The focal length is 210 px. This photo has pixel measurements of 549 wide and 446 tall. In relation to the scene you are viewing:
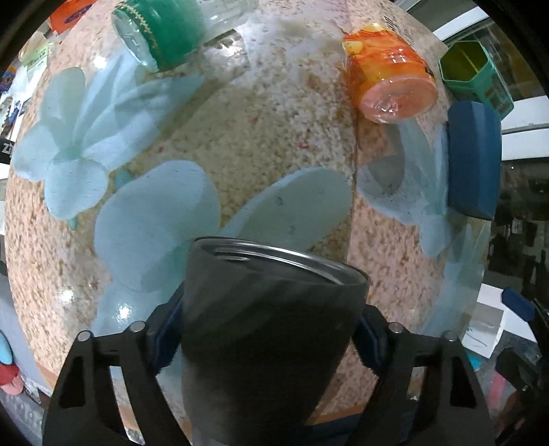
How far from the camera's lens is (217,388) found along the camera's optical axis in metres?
0.068

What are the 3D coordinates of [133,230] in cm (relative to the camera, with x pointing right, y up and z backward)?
(-8.2, -0.1, -10.9)

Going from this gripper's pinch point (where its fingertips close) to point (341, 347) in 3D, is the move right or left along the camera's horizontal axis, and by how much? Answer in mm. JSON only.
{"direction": "right", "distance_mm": 30}

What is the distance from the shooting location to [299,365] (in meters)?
0.065

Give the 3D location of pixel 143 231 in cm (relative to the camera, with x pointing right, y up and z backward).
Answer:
(-7.5, -0.2, -11.0)

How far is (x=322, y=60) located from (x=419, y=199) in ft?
0.469

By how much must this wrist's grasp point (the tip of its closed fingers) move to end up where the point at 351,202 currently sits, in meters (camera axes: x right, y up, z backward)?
(0.056, 0.052, -0.005)

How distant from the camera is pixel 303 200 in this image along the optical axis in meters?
0.129

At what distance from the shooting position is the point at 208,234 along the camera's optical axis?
119 mm

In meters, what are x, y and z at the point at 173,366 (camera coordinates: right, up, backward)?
(-0.071, -0.102, -0.119)

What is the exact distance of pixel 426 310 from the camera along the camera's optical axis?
0.168 metres

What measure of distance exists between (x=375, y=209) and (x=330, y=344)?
0.353 ft

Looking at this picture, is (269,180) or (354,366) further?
(354,366)

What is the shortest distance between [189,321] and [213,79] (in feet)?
0.460

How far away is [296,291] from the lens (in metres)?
0.062

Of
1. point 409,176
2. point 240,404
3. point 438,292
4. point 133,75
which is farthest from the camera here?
point 438,292

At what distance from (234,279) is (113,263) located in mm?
99

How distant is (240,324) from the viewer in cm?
6.3

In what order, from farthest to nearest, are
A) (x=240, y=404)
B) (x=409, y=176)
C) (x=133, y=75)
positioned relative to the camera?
(x=409, y=176) > (x=133, y=75) > (x=240, y=404)

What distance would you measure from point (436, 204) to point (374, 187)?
0.293 ft

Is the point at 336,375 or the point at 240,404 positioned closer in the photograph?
the point at 240,404

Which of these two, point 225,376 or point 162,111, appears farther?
point 162,111

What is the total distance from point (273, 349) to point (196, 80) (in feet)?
0.504

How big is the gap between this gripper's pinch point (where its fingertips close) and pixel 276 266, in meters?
0.030

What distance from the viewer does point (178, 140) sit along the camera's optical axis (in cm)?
11.0

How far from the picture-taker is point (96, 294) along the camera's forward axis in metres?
0.104

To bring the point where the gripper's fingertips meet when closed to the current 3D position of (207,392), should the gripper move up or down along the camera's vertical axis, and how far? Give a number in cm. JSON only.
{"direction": "down", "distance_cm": 3.8}
